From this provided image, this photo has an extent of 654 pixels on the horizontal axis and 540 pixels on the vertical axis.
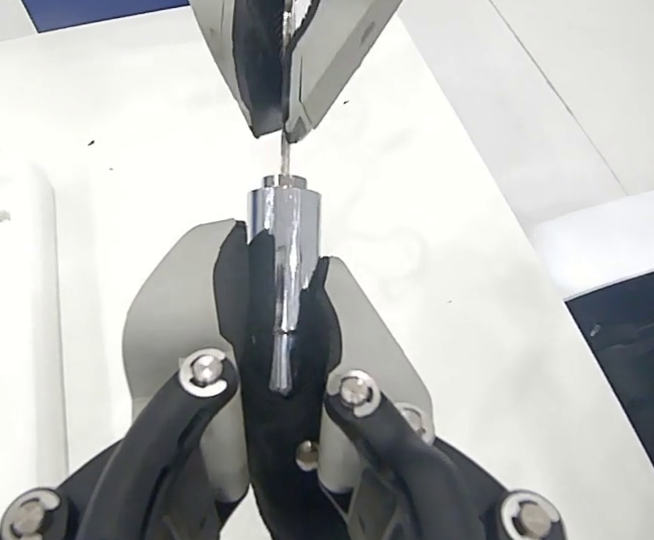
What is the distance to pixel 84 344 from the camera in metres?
0.35

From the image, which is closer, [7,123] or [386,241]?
[386,241]

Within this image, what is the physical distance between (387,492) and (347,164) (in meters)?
0.40

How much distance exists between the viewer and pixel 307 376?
109 mm

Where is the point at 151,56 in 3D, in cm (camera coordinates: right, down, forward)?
(-19.3, -23.7, 51.6)

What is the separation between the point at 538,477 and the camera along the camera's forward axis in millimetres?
327

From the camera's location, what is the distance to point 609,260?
708 millimetres

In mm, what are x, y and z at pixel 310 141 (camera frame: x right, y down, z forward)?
(-16, -123, 464)

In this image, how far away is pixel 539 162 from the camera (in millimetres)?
1294

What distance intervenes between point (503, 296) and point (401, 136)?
0.595 ft

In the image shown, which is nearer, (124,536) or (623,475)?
(124,536)

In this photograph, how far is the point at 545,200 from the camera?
123.9 cm

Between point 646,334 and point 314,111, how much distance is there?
2.599 ft

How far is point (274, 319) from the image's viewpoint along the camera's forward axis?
11.1cm

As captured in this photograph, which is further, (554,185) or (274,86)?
(554,185)

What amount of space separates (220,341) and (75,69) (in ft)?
1.75

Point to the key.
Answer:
(285, 158)

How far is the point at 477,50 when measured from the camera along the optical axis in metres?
1.48
